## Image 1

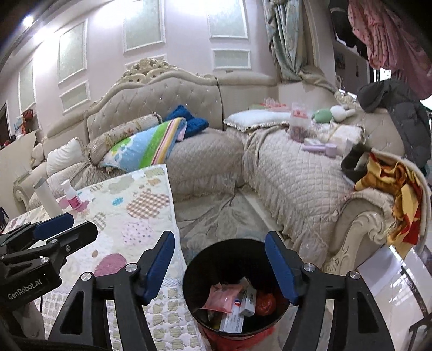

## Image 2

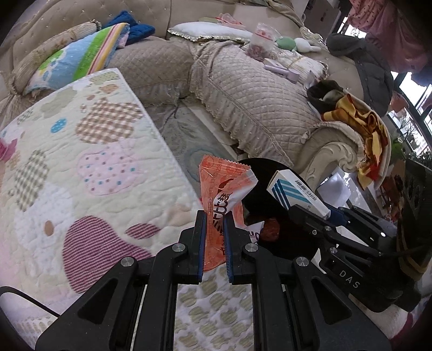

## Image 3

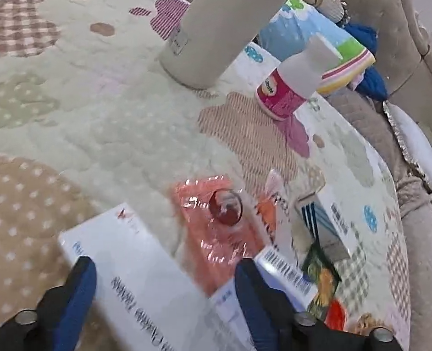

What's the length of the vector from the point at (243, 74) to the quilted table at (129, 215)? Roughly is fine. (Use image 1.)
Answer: 1867 millimeters.
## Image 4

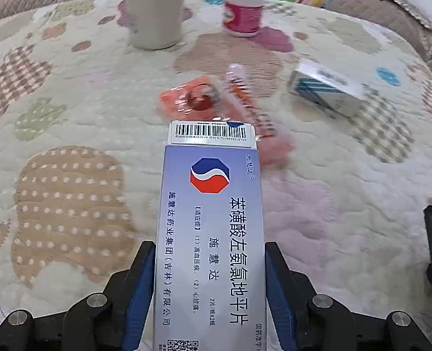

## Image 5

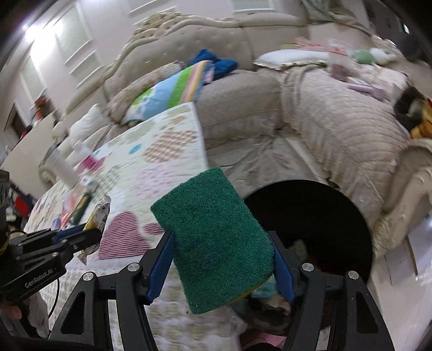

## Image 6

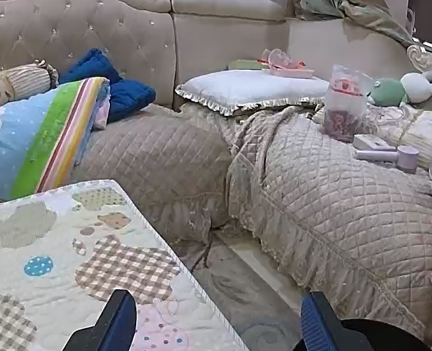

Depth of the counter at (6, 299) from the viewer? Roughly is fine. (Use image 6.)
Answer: 346 millimeters.
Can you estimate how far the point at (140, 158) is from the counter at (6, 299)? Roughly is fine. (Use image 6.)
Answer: 804 millimeters.
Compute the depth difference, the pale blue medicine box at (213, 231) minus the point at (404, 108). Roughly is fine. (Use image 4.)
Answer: -166 millimeters.
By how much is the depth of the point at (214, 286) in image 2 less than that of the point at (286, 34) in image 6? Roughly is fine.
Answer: 1859 millimeters.
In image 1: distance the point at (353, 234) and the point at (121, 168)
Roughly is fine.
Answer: 1278 millimeters.
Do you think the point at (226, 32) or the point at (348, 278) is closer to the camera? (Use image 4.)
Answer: The point at (348, 278).
